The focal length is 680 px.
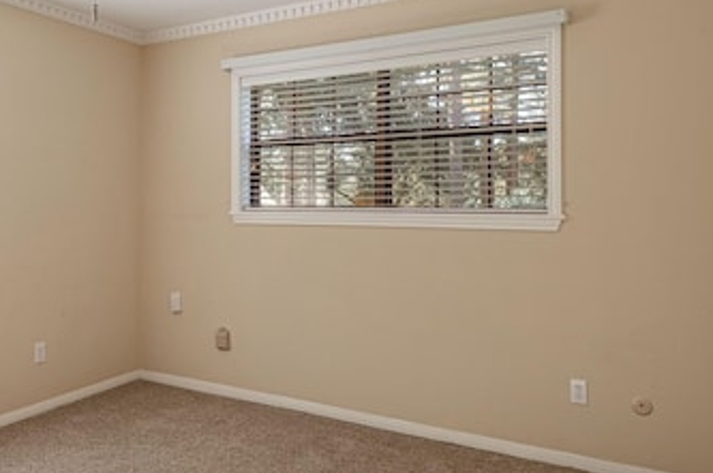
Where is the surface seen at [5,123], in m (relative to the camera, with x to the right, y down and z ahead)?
(-1.96, -0.63, 3.50)

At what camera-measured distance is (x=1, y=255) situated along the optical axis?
3535mm

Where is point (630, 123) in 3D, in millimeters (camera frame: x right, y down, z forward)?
(1231, -533, 3293)

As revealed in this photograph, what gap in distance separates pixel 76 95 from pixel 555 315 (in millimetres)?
2999

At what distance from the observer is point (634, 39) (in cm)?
325

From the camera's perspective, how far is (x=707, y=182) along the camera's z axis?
317cm

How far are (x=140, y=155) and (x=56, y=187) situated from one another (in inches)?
31.3

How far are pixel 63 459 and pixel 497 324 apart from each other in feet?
7.41

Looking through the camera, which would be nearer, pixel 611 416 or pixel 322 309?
pixel 611 416

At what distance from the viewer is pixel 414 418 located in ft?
12.6

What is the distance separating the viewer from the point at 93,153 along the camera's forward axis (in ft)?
13.6

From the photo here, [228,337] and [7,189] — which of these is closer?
[7,189]

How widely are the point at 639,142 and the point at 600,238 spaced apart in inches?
18.6

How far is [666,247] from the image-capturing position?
3.27 m

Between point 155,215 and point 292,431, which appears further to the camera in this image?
point 155,215

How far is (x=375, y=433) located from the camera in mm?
3819

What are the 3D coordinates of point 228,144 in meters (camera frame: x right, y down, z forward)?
(-0.84, -0.60, 4.27)

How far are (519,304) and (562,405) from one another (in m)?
0.50

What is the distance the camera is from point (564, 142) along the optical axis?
3424 millimetres

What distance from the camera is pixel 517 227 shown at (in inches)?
139

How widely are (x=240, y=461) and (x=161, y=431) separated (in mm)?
608
